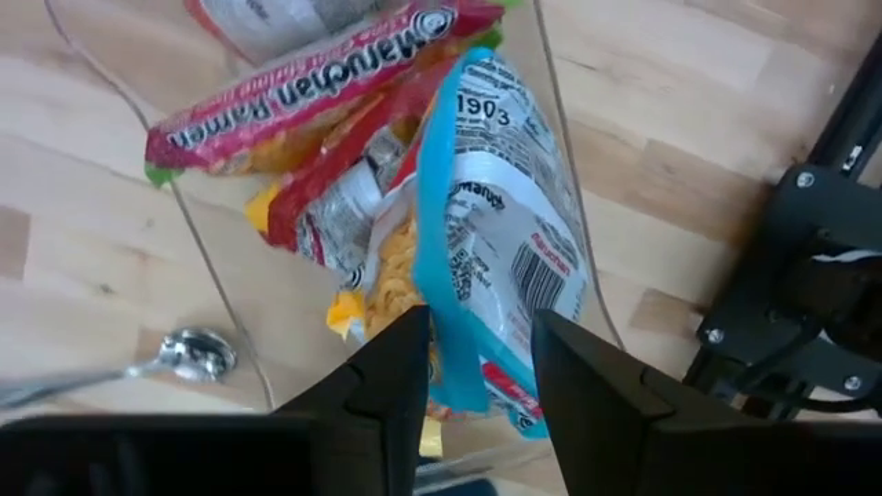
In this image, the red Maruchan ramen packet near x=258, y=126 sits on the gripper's left.
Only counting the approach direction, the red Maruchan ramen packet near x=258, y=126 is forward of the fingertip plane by 6.7 cm.
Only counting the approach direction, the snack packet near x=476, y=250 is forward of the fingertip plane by 1.8 cm.
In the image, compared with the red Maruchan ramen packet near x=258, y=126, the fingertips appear lower.
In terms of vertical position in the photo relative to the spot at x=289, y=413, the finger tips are further up.
